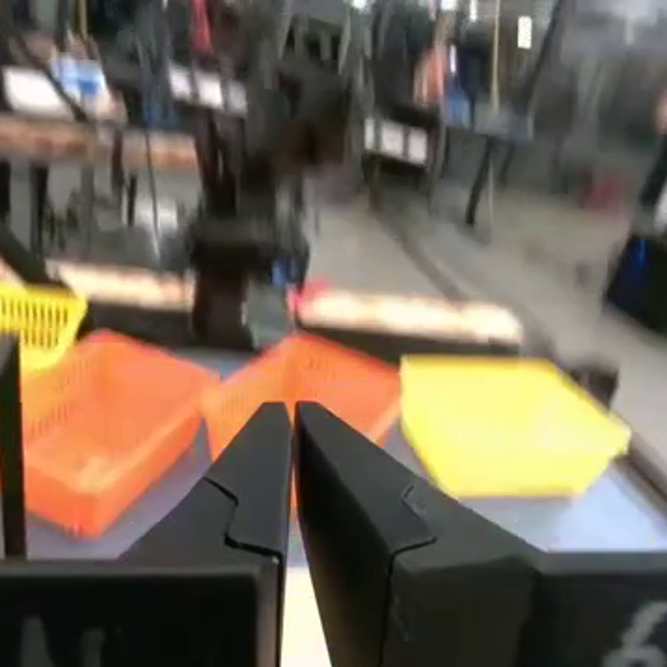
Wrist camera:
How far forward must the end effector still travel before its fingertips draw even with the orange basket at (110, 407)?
0.350 m
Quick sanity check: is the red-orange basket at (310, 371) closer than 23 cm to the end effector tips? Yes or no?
No
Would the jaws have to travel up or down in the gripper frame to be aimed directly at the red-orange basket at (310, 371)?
Down
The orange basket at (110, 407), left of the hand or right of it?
Left
